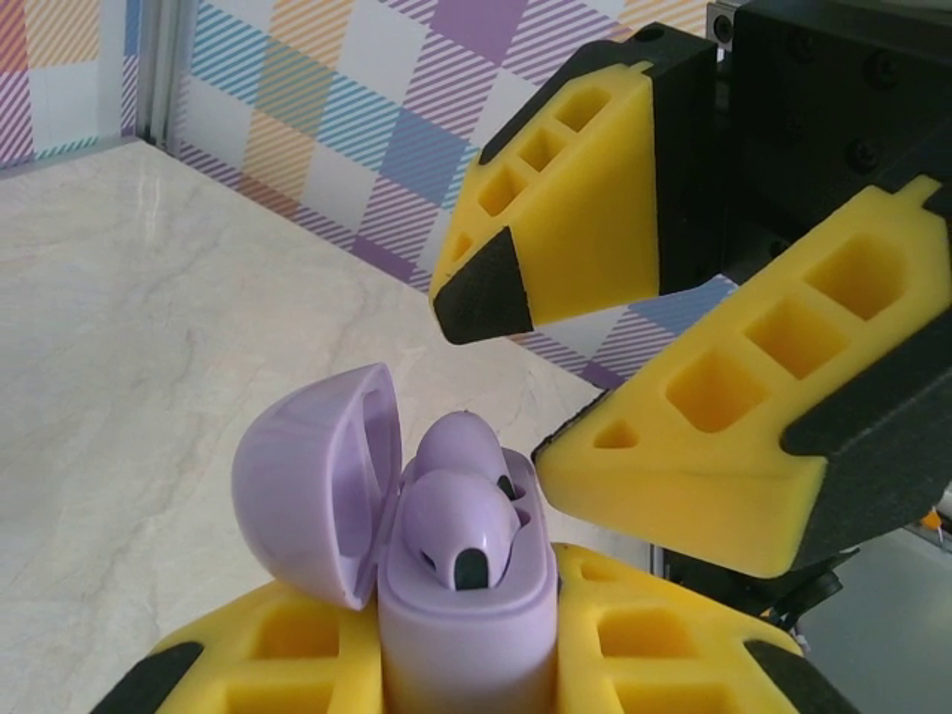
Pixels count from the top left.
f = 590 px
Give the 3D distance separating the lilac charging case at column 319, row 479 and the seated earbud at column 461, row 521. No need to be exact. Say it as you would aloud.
Fifteen millimetres
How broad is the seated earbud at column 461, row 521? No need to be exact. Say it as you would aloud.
Thirteen millimetres
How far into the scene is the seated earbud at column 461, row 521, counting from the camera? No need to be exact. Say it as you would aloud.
Sixty-one millimetres
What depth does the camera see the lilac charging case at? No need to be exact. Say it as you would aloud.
Fifty-nine millimetres
